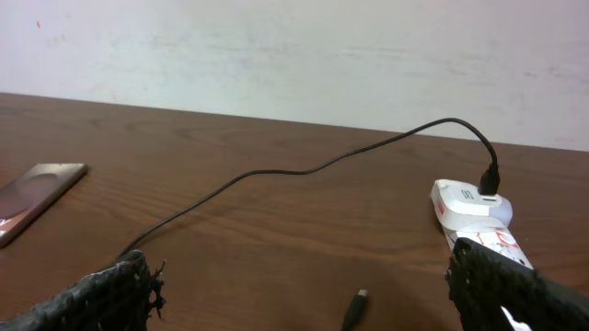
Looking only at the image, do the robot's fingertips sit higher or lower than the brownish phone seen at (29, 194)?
lower
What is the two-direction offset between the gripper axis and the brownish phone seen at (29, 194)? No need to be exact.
338 mm to the left, 122 mm down
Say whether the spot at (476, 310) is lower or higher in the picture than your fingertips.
lower
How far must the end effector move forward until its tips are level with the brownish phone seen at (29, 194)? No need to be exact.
around 255 mm
